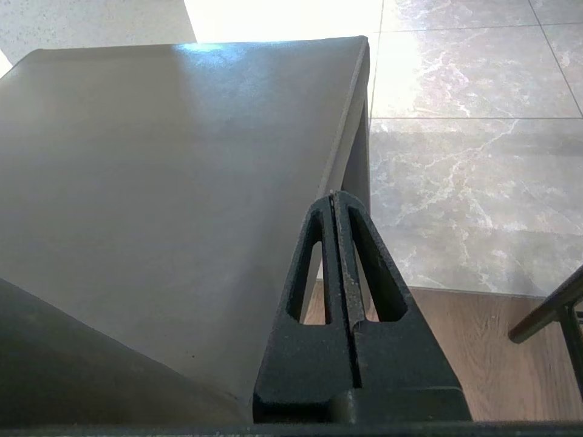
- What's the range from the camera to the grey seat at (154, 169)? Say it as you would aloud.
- Two hundred sixty-seven millimetres
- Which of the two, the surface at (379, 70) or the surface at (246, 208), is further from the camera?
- The surface at (379, 70)
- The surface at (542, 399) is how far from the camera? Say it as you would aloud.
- Six hundred seventy-one millimetres
